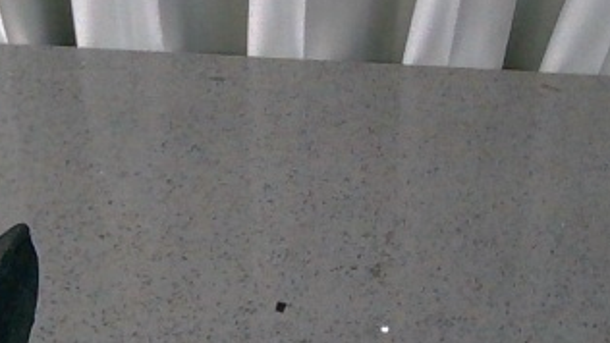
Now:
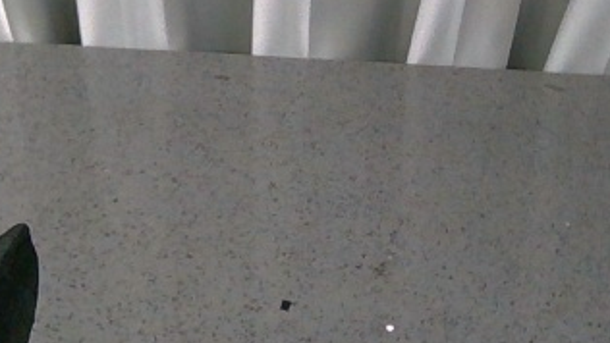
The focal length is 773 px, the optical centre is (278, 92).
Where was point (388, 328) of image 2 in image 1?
[383, 330]
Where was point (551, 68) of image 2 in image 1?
[546, 68]
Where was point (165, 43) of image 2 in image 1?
[160, 44]
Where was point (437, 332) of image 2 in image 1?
[432, 333]
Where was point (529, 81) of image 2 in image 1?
[525, 82]
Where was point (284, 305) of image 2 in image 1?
[279, 307]
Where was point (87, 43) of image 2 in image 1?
[82, 44]
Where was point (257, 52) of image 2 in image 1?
[253, 54]
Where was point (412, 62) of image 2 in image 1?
[407, 63]
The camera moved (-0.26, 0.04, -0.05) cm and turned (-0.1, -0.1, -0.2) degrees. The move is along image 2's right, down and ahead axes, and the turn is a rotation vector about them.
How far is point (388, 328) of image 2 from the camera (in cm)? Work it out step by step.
Same point in image 1: (383, 330)
Lens distortion: small
Corrected for the turn = (383, 330) rotated by (0.1, 0.1, 0.2) degrees = (383, 329)
Shift in x = 383 - 388 = -5 px, too small to triangulate
Depth: about 42.6 cm
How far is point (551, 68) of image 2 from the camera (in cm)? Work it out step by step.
Same point in image 1: (546, 68)
Lens distortion: small
Corrected for the turn = (546, 68) rotated by (0.1, 0.1, 0.2) degrees = (548, 68)
Shift in x = 548 - 551 = -3 px, too small to triangulate
Depth: about 67.8 cm
